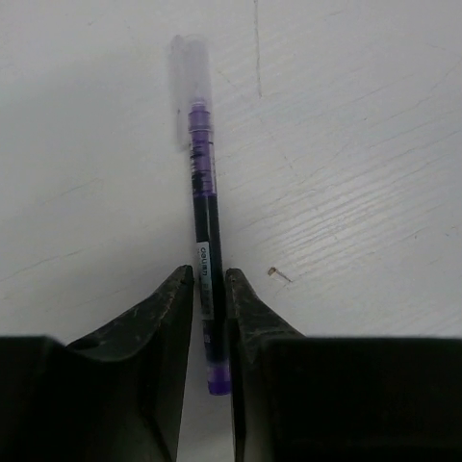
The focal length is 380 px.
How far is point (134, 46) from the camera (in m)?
0.157
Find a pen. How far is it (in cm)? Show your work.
Location: (190, 57)
Edge pixels: (188, 37), (217, 393)
Span in the image = sqrt((217 - 188)^2 + (393 - 37)^2) = 357 px
Physical span ≈ 14.4 cm
Distance = focal length * physical span / span in the image = 380 * 14.4 / 357 = 15.3 cm
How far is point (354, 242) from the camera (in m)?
0.149
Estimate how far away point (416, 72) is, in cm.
15.3
